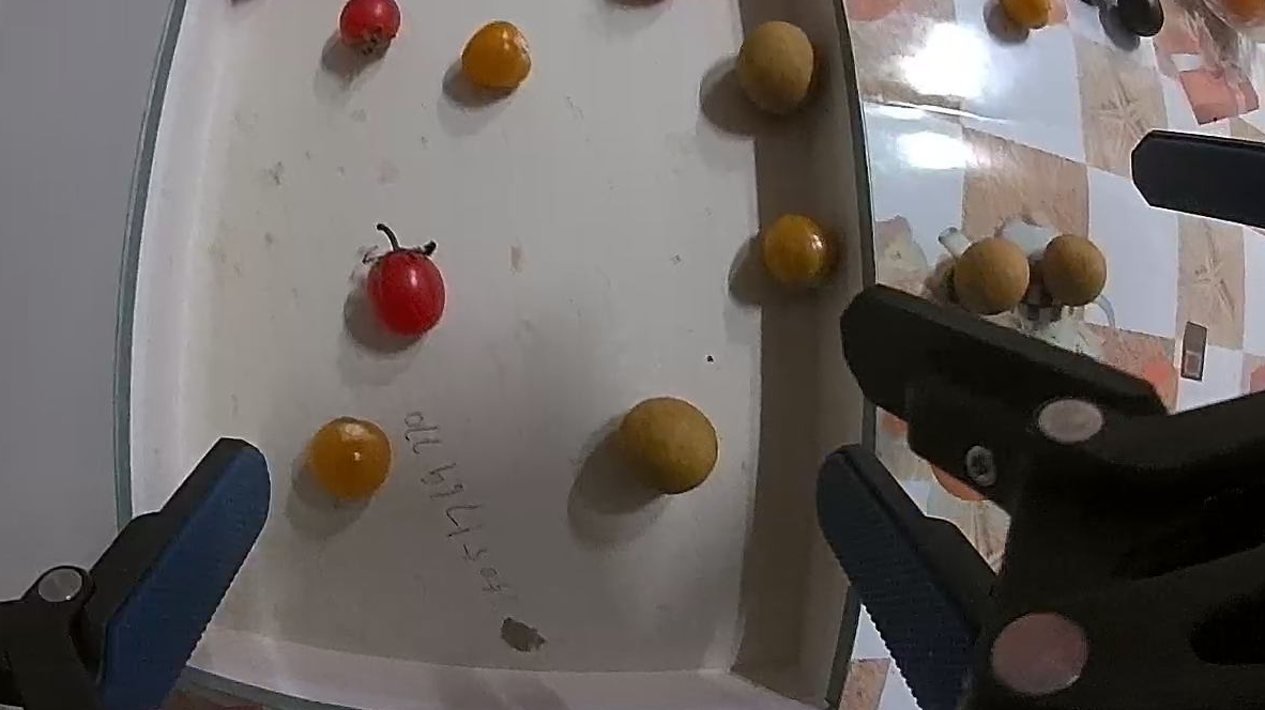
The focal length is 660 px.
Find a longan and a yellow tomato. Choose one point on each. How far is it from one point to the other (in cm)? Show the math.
Longan: pixel (668, 446), depth ≈ 16.1 cm
Yellow tomato: pixel (349, 459), depth ≈ 16.7 cm
Gap across the image ≈ 8.4 cm
Depth gap = 16.7 - 16.1 = 0.6 cm
Straight-line distance = sqrt(gap across the image^2 + depth gap^2) = sqrt(8.4^2 + 0.6^2) = 8.4 cm
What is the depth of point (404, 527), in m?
0.181
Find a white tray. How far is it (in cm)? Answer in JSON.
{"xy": [192, 125], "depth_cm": 19.8}
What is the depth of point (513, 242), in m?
0.194
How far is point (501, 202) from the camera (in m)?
0.196
